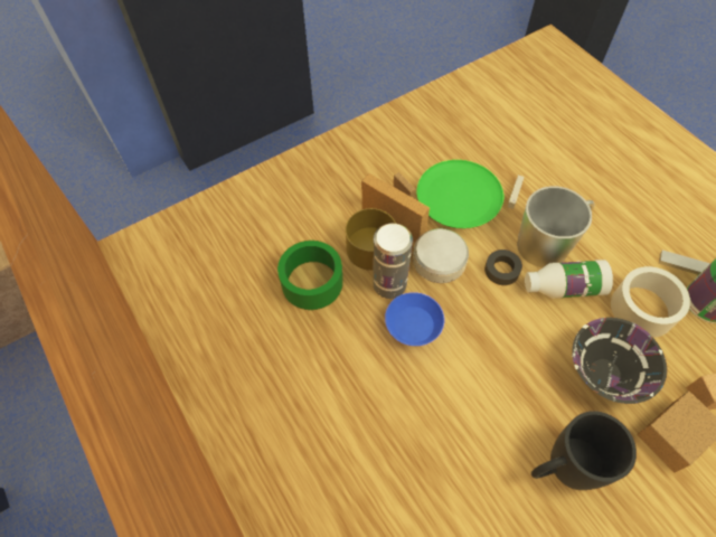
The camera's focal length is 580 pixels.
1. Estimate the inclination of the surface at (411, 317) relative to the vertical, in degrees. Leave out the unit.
90
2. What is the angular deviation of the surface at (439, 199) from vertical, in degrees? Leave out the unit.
90
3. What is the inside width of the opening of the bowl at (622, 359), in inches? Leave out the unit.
4.6
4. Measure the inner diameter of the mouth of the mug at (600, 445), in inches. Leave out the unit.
2.9
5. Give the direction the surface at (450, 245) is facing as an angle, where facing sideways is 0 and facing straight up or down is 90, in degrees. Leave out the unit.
90
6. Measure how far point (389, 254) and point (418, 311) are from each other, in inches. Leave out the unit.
5.4
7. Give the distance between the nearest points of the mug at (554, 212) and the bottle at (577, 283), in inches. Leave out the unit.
0.3
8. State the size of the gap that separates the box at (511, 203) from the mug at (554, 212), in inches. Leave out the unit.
1.6
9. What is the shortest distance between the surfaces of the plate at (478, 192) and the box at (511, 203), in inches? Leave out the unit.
0.4
